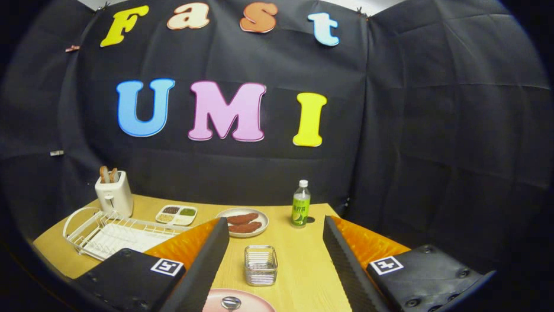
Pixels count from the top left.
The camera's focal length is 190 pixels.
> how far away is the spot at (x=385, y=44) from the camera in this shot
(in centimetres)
Close to 76 cm.
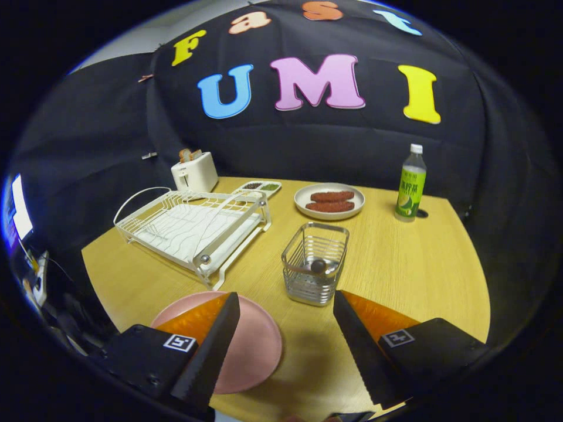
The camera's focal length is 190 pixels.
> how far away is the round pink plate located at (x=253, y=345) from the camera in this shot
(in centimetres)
Close to 19 cm.
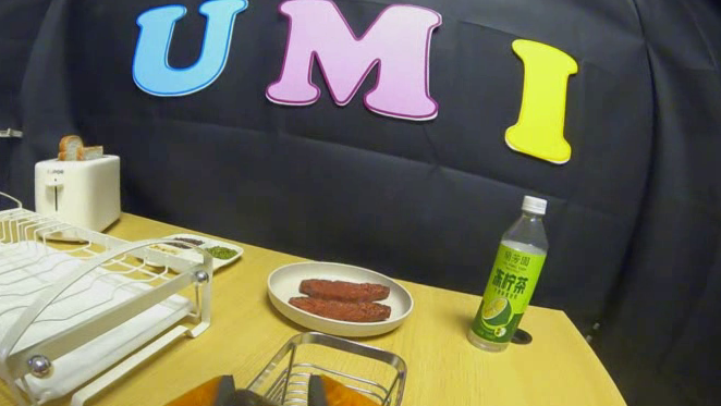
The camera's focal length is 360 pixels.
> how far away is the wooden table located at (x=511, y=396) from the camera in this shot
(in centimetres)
Close to 29 cm.
